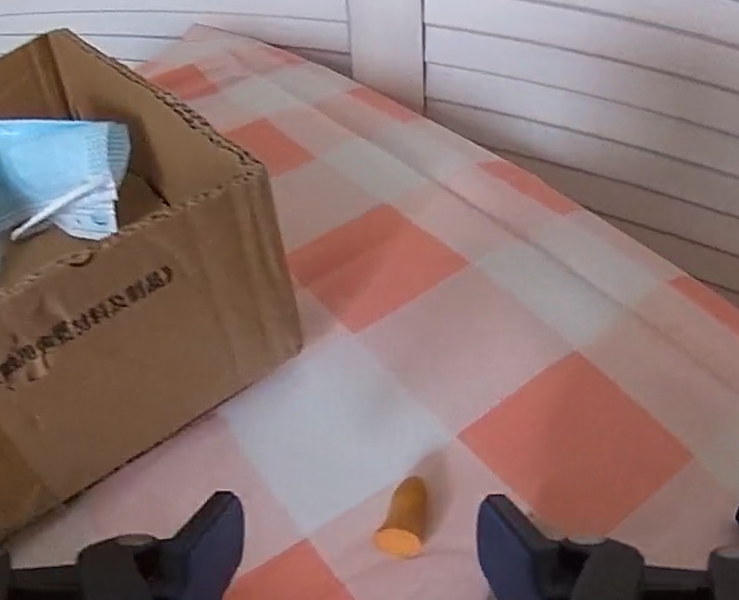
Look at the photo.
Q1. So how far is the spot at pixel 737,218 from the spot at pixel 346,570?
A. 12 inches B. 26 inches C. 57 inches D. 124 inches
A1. A

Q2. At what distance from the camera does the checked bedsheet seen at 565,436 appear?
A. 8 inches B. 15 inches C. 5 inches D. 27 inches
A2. A

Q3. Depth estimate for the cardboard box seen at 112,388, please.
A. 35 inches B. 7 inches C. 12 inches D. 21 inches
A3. B

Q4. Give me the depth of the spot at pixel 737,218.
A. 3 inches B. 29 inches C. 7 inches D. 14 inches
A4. D

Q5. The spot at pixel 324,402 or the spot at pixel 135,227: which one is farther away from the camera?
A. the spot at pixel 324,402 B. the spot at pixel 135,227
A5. A

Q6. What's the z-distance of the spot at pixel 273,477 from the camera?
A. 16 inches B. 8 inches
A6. B

